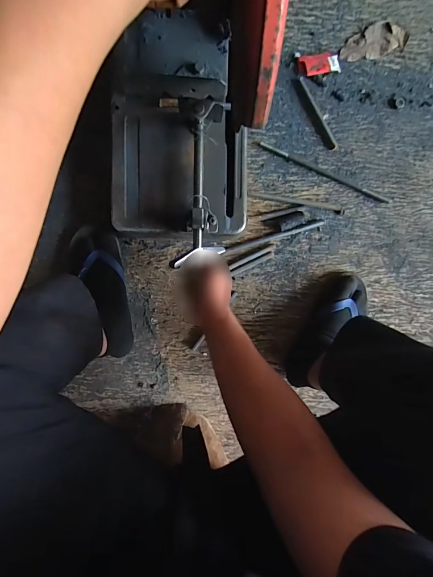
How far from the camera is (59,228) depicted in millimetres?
638

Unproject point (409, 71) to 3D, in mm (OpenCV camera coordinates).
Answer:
(409, -459, 667)

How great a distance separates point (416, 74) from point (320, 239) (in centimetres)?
40.4

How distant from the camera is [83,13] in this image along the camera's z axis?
0.122 meters

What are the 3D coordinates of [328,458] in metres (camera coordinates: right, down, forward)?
(0.106, 0.160, 0.297)

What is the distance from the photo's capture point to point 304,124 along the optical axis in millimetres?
662

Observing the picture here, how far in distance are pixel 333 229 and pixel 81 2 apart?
0.627m

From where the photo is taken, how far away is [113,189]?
0.586m

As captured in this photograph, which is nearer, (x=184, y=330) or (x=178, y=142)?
(x=178, y=142)

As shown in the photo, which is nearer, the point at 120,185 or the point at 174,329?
the point at 120,185

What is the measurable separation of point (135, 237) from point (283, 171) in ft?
1.104

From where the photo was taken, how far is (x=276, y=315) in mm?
676

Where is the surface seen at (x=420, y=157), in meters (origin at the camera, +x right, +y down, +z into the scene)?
(0.438, -0.283, 0.678)

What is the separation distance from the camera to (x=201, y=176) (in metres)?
0.559

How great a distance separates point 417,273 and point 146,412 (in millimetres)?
655

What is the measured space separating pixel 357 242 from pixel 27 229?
26.39 inches

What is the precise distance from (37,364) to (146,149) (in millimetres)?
429

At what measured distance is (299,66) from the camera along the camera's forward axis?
65.2 centimetres

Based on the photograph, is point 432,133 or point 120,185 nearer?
point 120,185

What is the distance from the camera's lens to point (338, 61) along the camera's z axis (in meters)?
0.655

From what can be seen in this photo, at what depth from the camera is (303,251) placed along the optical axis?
67.3 centimetres
